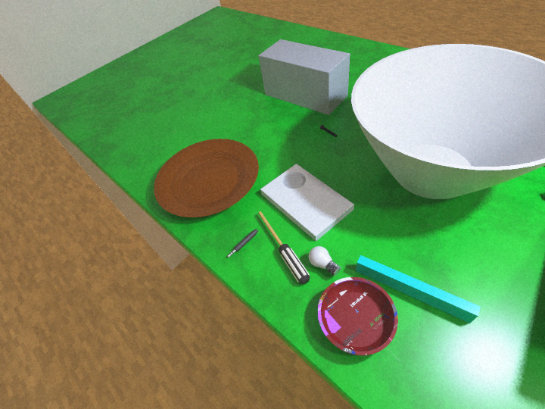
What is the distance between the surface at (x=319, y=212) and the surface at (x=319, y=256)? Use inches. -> 3.0
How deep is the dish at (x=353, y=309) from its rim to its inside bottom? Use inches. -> 0.6
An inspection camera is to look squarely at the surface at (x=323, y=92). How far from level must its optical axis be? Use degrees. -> 0
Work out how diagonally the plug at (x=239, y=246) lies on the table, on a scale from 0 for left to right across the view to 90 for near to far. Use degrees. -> 46
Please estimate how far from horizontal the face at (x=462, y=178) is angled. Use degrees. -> 66
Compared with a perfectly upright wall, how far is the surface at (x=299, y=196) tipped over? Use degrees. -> 90
